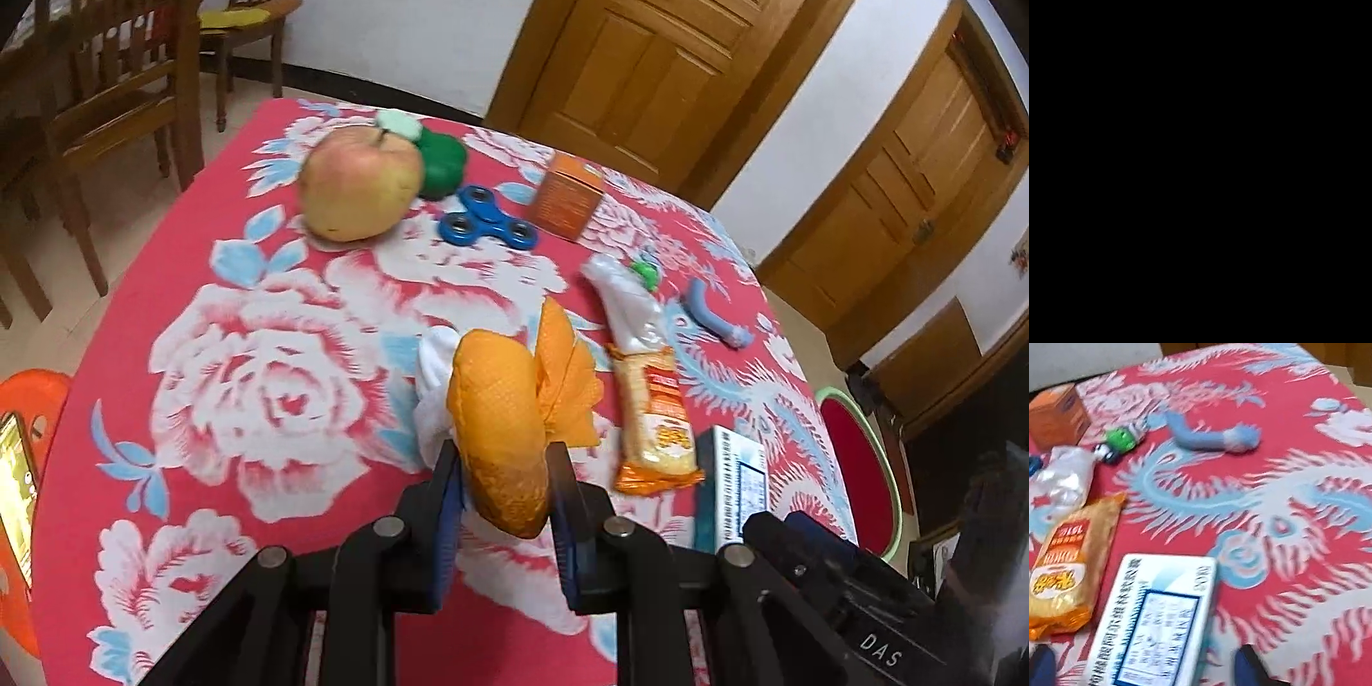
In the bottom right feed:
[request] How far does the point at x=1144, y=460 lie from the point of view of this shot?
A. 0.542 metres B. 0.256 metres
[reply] B.
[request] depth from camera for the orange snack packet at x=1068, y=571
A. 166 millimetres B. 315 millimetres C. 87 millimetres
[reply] A.
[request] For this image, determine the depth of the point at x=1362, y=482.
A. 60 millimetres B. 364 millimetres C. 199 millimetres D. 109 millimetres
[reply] C.
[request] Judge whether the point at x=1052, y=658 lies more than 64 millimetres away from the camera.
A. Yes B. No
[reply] A.
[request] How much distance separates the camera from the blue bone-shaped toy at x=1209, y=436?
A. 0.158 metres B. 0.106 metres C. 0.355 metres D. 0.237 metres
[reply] D.
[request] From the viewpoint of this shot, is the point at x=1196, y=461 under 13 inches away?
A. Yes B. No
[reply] A.
